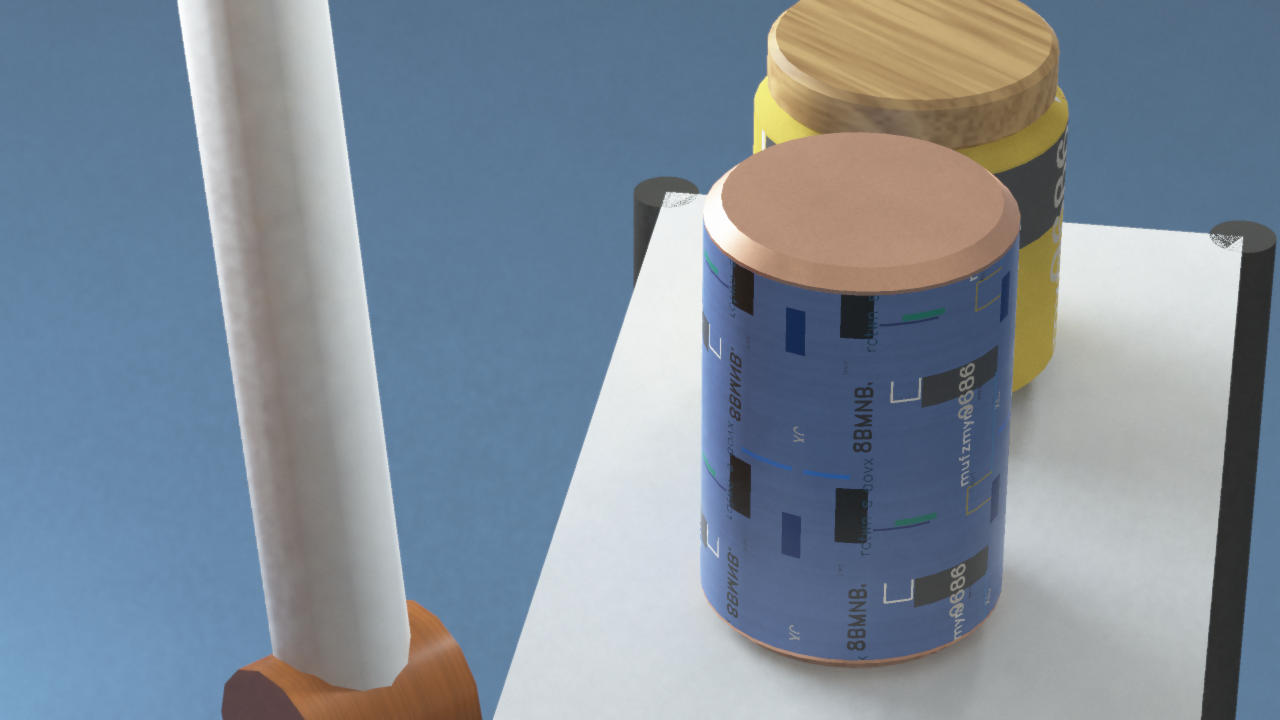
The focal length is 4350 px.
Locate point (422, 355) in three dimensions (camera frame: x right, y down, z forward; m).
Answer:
(-0.101, -0.002, 2.026)

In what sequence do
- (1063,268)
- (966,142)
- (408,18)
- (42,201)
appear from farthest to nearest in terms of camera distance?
(408,18) → (42,201) → (1063,268) → (966,142)

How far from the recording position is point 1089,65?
2.28m

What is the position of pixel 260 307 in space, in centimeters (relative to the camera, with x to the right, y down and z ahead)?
(-12.3, -1.7, 141.2)

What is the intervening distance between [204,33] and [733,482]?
40.7 cm

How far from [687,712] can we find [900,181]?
0.442 ft

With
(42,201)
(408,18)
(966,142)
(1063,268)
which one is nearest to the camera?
(966,142)

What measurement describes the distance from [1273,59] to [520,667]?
132.0 cm

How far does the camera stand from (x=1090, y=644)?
3.443 feet

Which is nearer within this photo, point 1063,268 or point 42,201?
point 1063,268

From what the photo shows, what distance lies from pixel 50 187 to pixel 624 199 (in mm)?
286

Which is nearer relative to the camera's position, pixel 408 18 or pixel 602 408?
pixel 602 408

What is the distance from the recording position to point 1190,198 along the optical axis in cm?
215.8

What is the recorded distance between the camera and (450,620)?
183.7cm

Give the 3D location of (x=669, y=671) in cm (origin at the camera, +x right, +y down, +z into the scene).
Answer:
(0.7, 7.4, 104.0)

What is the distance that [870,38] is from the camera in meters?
1.12

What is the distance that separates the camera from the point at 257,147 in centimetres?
138.7

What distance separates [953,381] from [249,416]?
478mm

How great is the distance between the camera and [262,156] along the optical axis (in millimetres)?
1388

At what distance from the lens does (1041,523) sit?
1096 millimetres

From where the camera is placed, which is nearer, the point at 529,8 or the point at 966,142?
the point at 966,142

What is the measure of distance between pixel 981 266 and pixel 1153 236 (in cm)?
24.1

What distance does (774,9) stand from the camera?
7.679ft
